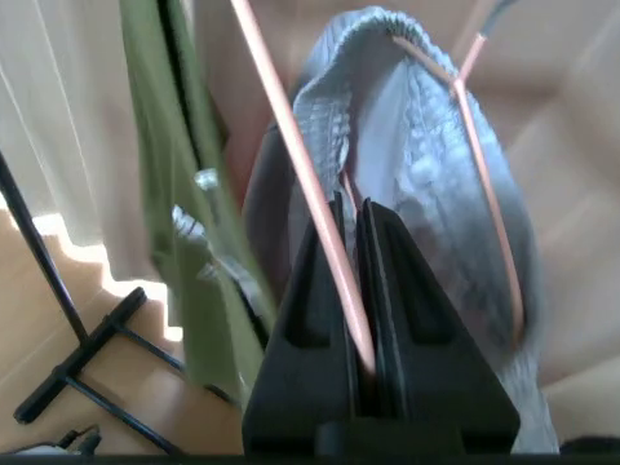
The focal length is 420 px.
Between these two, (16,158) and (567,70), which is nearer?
(567,70)

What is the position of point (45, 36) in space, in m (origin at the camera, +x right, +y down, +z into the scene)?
(-0.374, -0.277, 0.595)

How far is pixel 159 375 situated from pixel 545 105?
1009mm

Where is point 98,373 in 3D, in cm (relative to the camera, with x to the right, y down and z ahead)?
(-51.2, 34.4, 101.9)

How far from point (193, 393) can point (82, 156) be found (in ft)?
2.000

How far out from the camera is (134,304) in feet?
3.675

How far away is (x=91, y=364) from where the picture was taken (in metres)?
1.027

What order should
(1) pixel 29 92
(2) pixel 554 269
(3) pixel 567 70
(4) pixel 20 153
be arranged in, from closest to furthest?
(3) pixel 567 70 < (2) pixel 554 269 < (1) pixel 29 92 < (4) pixel 20 153

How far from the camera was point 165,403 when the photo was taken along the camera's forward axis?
1009mm

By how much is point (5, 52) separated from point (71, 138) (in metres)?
0.185

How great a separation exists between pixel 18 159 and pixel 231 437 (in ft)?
2.592

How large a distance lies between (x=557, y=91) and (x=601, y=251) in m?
0.195

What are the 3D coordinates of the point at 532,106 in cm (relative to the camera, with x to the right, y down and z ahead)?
(20.6, -11.6, 37.6)

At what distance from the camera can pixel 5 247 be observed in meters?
1.154

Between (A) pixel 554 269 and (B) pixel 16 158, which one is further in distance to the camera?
(B) pixel 16 158

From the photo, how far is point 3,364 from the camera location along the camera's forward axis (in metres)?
0.996

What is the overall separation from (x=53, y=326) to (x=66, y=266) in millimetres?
171

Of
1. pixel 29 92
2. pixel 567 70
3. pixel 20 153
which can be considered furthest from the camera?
pixel 20 153

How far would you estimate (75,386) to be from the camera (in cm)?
99.1

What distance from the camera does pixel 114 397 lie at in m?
0.997

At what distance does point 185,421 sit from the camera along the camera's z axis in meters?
0.995

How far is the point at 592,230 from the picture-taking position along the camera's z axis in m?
0.427
